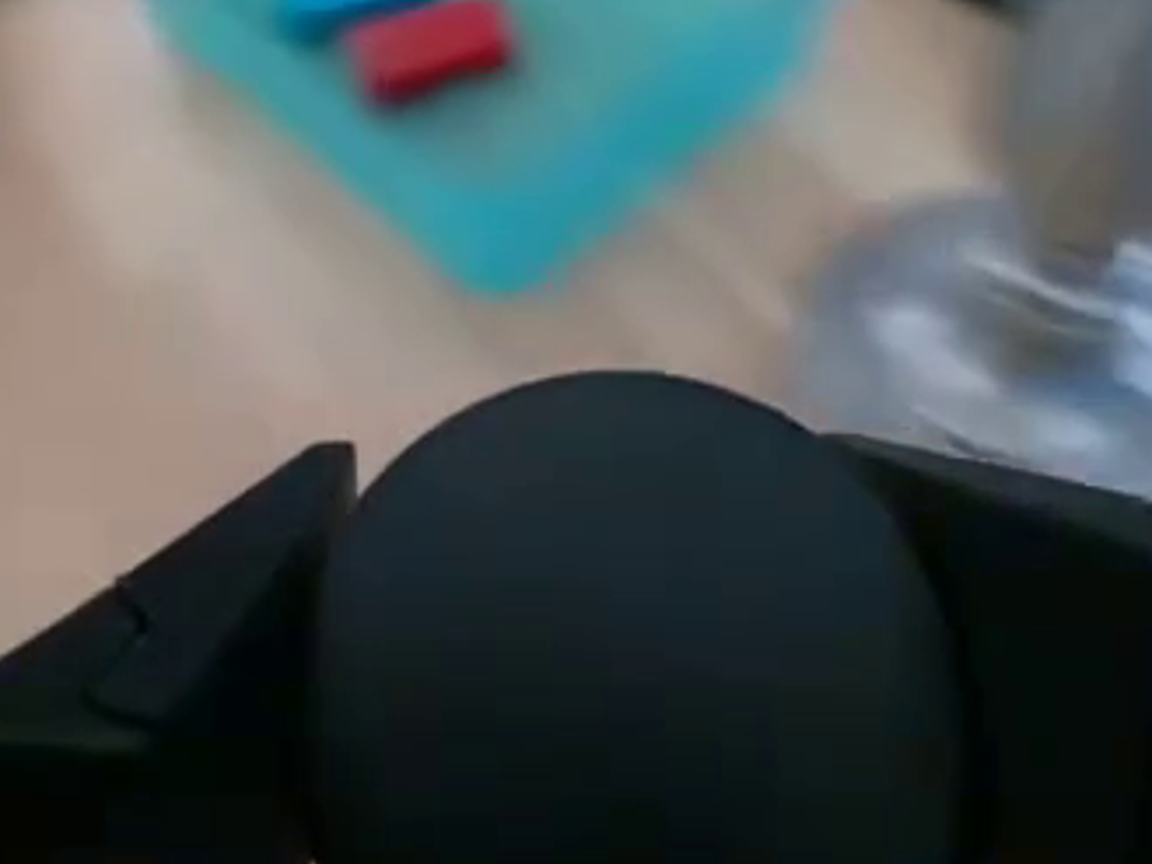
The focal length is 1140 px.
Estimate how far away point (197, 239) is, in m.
0.427
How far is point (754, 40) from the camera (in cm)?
39.1
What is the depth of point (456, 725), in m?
0.077
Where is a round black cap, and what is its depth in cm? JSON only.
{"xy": [628, 638], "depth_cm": 7.9}
